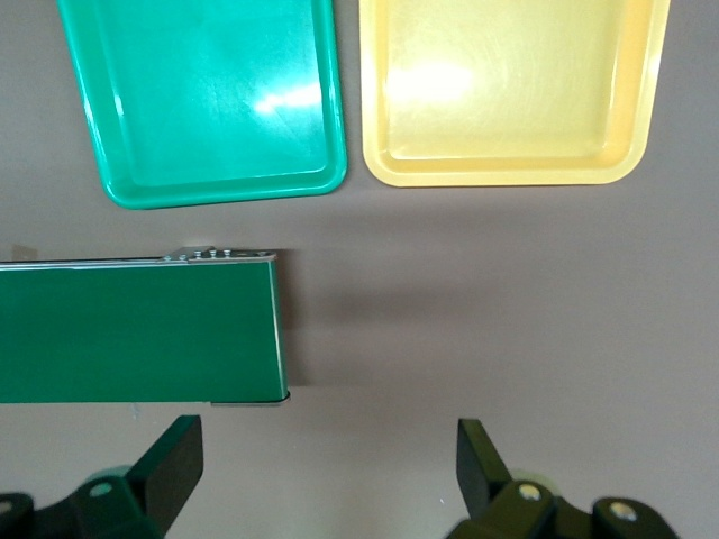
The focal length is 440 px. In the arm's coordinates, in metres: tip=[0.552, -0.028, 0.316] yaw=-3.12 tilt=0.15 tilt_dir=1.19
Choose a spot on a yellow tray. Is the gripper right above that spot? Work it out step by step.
Yellow tray: pixel (488, 92)
Spot straight below the gripper: (366, 253)
Offset right in the image ≈ 0.121 m
Offset up in the image ≈ 0.161 m
Image right, in the arm's axes = (cos(yaw), sin(yaw)) = (cos(-3.12), sin(-3.12)) = (-1.000, -0.022)
Image up, in the arm's axes = (-sin(yaw), cos(yaw)) = (0.022, -1.000)
Move = offset right · image right + offset up · image up = 0.121 · (-1.000, -0.022) + 0.161 · (0.022, -1.000) = (-0.117, -0.164) m
New position = tip + move = (0.552, -0.028) + (-0.117, -0.164) = (0.435, -0.192) m
Distance to move = √((-0.117)² + (-0.164)²) = 0.201 m
Lined up (within 0.02 m)? 0.201 ≥ 0.02, so no
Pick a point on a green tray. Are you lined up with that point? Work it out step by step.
Green tray: pixel (210, 96)
Spot straight below the gripper: (366, 253)
Offset right in the image ≈ -0.156 m
Offset up in the image ≈ 0.162 m
Image right, in the arm's axes = (cos(yaw), sin(yaw)) = (cos(-3.12), sin(-3.12)) = (-1.000, -0.022)
Image up, in the arm's axes = (-sin(yaw), cos(yaw)) = (0.022, -1.000)
Move = offset right · image right + offset up · image up = -0.156 · (-1.000, -0.022) + 0.162 · (0.022, -1.000) = (0.160, -0.159) m
New position = tip + move = (0.552, -0.028) + (0.160, -0.159) = (0.712, -0.187) m
Distance to move = √(0.160² + (-0.159)²) = 0.226 m
Lined up (within 0.02 m)? 0.226 ≥ 0.02, so no
